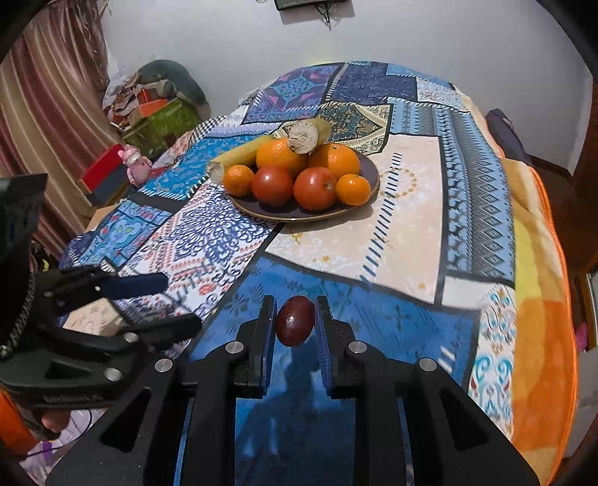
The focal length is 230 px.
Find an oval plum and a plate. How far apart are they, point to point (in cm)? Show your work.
Oval plum: pixel (295, 320), depth: about 11.2 cm
Plate: pixel (299, 214), depth: about 24.4 cm
Offset in the image plane: about 7.2 cm
Depth offset = 24.4 - 11.2 = 13.2 cm
Total distance = sqrt(offset in the image plane^2 + depth offset^2) = sqrt(7.2^2 + 13.2^2) = 15.0 cm
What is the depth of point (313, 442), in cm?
10.5
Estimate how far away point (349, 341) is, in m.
0.084
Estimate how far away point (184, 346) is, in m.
0.163
